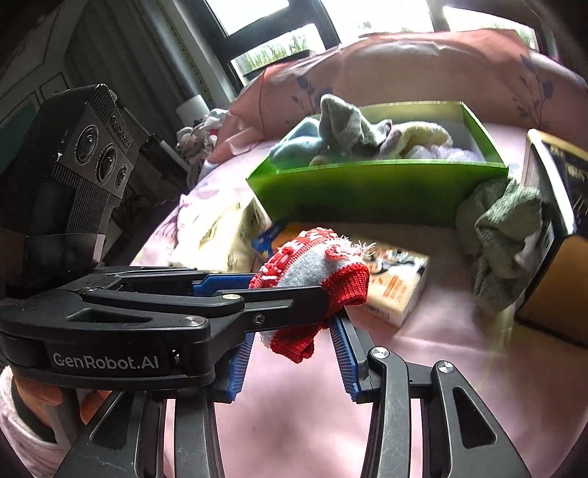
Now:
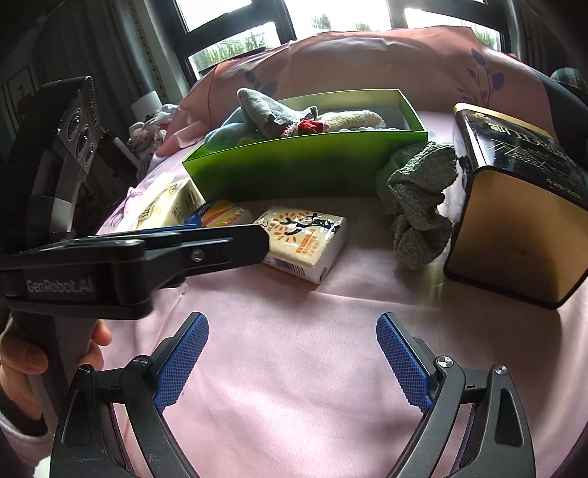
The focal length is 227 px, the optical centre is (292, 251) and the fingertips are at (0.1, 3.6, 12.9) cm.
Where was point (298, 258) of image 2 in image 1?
[385, 303]
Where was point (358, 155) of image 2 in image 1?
[441, 185]
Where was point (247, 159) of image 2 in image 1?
[322, 181]
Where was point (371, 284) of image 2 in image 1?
[451, 329]
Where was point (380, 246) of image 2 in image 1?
[459, 287]
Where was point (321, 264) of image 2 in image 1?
[406, 309]
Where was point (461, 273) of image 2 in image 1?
[530, 319]
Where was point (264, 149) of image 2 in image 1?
[342, 172]
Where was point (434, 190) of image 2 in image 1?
[518, 238]
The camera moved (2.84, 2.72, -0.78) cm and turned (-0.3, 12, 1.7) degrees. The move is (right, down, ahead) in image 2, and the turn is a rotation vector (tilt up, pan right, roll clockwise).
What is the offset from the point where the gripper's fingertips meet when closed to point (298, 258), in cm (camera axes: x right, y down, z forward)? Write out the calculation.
Match in image 1: (385, 303)
Lens distortion: too large to triangulate
Estimated depth: about 15.4 cm
Right of the camera = (x - centre x) * depth / focal length = (298 - 292) * 15.4 / 227 = 0.4 cm
Down from the camera = (y - centre y) * depth / focal length = (258 - 251) * 15.4 / 227 = 0.5 cm
From the fingertips = (right, down, depth) - fingertips = (0.4, 0.5, 15.4) - (0.1, 3.6, 12.9) = (0.3, -3.1, 2.5) cm
Would the fingertips close on that exact spot? no
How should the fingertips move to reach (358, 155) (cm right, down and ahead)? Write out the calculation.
Match in image 1: (441, 185)
Lens distortion: large, but it mostly cancels out here
Corrected for the turn = (441, 185) rotated by (0.3, -12, -1.7) degrees = (379, 187)
Parallax in y = 187 - 155 = 32 px
Pixels from centre = 187 - 251 = -64 px
Depth = (focal length * move down - pixels from centre * move ahead) / parallax = (227 * 2.72 - (-64) * (-0.78)) / 32 = (617.44 - 49.92) / 32 = 567.52 / 32 = 17.7 cm
Right of the camera: about 5.7 cm
Down from the camera: about -8.3 cm
From the fingertips = (right, down, depth) - fingertips = (5.7, -8.3, 17.7) - (0.1, 3.6, 12.9) = (5.6, -11.9, 4.8) cm
Would the fingertips close on that exact spot? no
